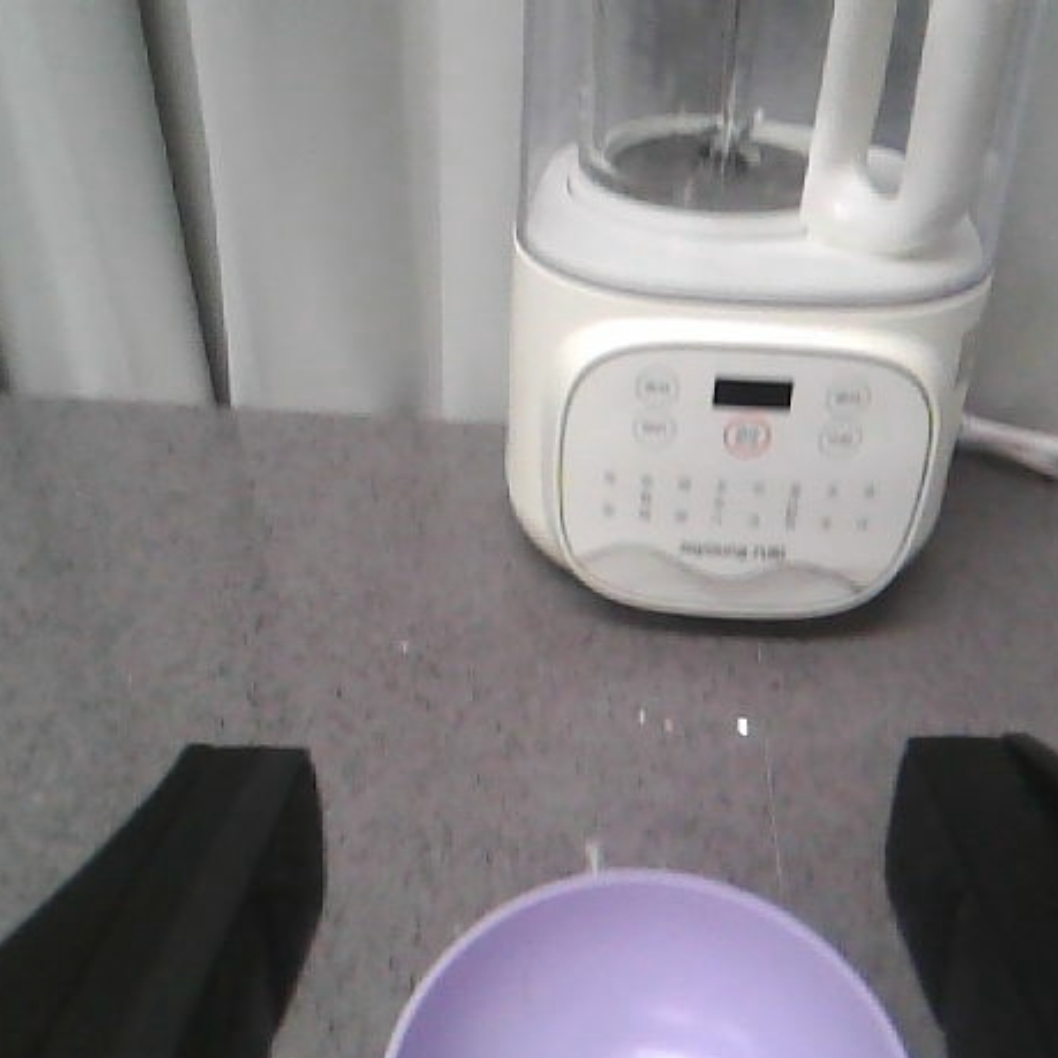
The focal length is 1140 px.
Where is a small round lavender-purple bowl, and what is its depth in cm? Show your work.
Location: (614, 990)
Edges: (418, 987), (865, 987)
Apparent size = 865 − 418 = 447 px
Physical size ≈ 12.0 cm
Distance from the camera = focal length × physical size ÷ apparent size = 1140 × 12.0 ÷ 447 = 30.6 cm
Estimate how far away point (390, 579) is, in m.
0.540
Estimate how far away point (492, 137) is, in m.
0.569
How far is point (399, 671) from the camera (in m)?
0.489
